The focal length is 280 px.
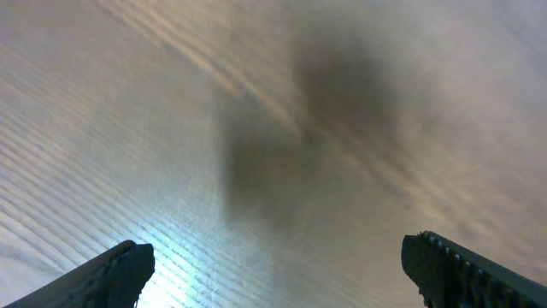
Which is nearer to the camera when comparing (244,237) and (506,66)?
(244,237)

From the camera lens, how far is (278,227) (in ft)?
0.73

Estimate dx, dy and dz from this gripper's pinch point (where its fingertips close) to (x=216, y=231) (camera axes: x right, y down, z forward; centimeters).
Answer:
(-4.5, 2.6, 12.0)

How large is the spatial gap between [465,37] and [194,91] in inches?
10.51

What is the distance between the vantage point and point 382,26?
262mm

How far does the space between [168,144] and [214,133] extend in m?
0.04

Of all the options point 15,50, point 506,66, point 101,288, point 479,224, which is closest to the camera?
point 101,288

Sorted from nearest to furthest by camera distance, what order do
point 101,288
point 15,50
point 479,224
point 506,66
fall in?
point 101,288
point 15,50
point 479,224
point 506,66

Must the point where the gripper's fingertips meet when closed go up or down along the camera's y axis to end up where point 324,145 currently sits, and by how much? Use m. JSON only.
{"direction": "up", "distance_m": 0.041}

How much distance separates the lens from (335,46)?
0.25 metres

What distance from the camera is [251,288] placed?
8.34 inches

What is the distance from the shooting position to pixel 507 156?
0.26 meters

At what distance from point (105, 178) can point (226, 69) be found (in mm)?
128

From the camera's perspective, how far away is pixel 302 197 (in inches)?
8.96

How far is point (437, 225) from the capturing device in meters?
0.24

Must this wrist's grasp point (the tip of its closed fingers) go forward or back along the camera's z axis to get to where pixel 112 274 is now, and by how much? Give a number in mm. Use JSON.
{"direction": "back", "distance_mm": 19}

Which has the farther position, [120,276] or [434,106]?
[434,106]

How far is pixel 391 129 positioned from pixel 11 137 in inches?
11.92

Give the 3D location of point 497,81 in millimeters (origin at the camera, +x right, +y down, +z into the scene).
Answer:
(218, -72, 270)

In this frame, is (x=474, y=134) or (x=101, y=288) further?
(x=474, y=134)

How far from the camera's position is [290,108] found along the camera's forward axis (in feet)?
0.78

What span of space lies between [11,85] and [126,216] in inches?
5.25

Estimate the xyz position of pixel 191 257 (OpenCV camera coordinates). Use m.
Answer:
(-0.064, 0.078, 0.210)

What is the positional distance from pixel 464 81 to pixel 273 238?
0.764 feet

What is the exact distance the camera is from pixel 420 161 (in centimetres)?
24.6

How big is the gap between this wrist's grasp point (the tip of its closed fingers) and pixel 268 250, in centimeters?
12.9

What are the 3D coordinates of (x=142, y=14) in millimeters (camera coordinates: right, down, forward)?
(-113, -118, 232)
